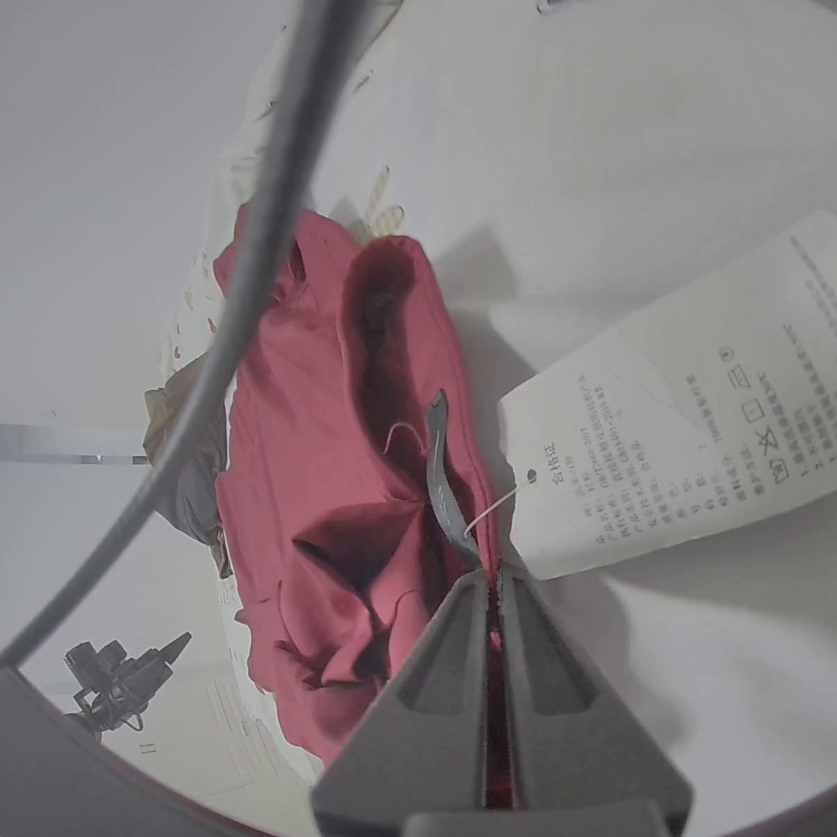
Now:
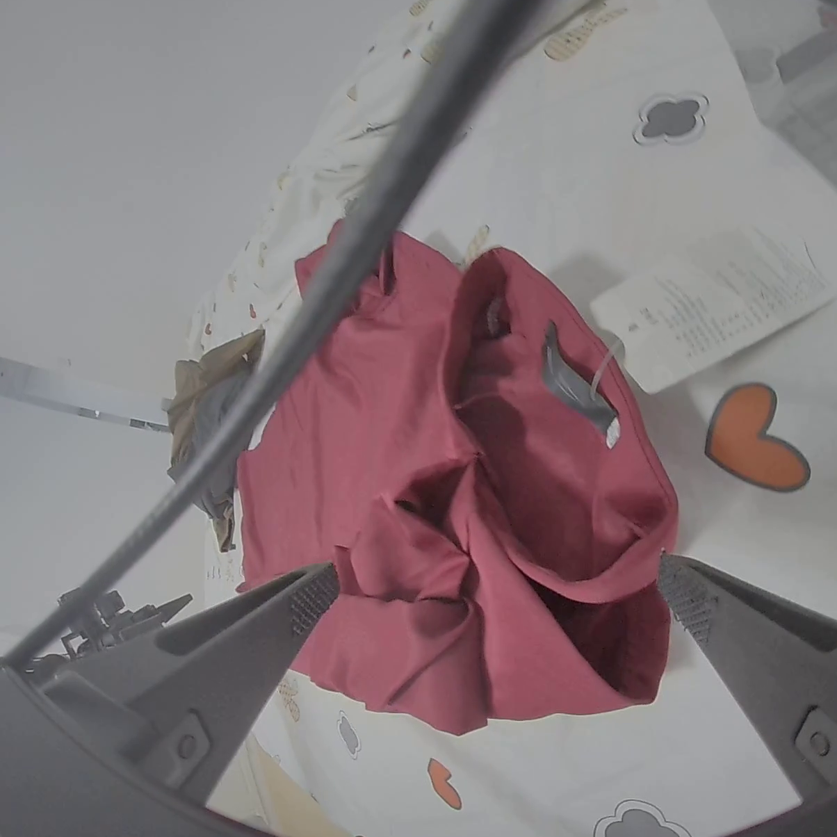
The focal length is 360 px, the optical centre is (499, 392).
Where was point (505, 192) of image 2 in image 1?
[401, 124]
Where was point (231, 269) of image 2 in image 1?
[186, 286]
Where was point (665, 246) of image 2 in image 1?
[594, 120]
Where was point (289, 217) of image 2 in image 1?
[218, 220]
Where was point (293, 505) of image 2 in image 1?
[260, 526]
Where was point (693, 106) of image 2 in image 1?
out of view
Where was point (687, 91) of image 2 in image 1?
out of view
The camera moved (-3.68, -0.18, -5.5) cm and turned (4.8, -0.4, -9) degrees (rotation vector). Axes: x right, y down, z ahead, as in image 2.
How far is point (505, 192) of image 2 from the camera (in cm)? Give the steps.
Same point in image 1: (401, 124)
Lens distortion: too large to triangulate
Estimated depth ≈ 24.7 cm
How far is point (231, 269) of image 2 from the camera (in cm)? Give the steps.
Same point in image 1: (186, 286)
Lens distortion: too large to triangulate
Estimated depth ≈ 93.6 cm
